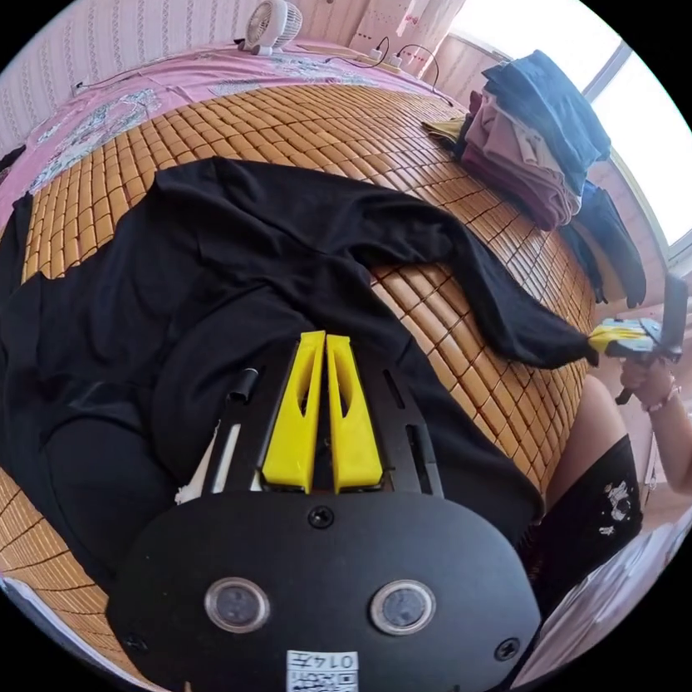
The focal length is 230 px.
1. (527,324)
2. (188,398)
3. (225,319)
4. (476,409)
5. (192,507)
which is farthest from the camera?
(527,324)

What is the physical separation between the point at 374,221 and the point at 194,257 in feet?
0.575

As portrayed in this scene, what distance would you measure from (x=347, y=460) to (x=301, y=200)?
0.749ft

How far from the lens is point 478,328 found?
22.2cm

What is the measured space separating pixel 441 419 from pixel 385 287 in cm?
12.1

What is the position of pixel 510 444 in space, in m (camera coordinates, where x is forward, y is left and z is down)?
(0.202, -0.176, 0.106)

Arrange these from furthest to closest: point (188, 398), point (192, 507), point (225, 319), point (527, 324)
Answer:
point (527, 324)
point (225, 319)
point (188, 398)
point (192, 507)

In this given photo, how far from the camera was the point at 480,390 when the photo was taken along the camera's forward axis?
0.671ft

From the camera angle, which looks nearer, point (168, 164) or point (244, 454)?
point (244, 454)

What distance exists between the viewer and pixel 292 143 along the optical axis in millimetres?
227

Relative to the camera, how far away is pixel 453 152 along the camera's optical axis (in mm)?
316

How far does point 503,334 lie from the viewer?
0.726ft

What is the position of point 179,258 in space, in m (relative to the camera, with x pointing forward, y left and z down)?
(0.153, 0.138, -0.071)

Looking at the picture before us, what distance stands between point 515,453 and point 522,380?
0.272 feet

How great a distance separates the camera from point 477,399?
0.201m

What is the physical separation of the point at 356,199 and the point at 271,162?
113mm

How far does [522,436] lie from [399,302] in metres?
0.207

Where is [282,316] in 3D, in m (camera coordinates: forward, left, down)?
(0.166, 0.046, -0.022)

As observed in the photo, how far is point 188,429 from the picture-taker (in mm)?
117

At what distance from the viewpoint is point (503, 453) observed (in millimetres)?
183

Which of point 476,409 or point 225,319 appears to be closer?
point 225,319

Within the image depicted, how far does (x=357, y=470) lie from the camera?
64mm

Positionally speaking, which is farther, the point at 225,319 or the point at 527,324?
the point at 527,324
